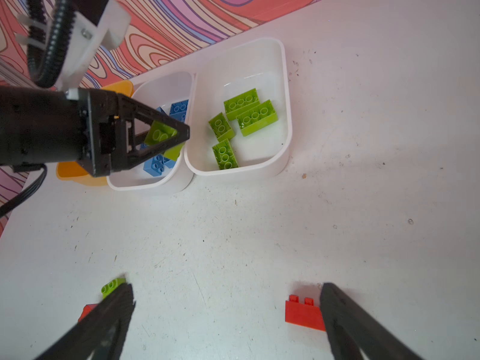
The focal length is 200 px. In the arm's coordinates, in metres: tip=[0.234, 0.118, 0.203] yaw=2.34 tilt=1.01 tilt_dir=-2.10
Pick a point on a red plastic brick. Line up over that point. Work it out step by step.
Red plastic brick: at (305, 314)
Spot straight below the gripper: (282, 293)
Error right in the image ≈ 0.024 m
Error up in the image ≈ -0.018 m
Image right, in the arm's axes = (cos(yaw), sin(yaw)) = (cos(2.34), sin(2.34)) = (-0.696, 0.718)
Image up, in the arm's axes = (-sin(yaw), cos(yaw)) = (-0.718, -0.696)
Move = error right × image right + error up × image up = 0.024 × (-0.696, 0.718) + (-0.018) × (-0.718, -0.696) = (-0.004, 0.030) m
New position = tip + move = (0.234, 0.118) + (-0.004, 0.030) = (0.230, 0.148) m
Distance to move = √((-0.004)² + 0.030²) = 0.030 m
Lined up to begin with (within 0.02 m)? 0.030 ≥ 0.02, so no
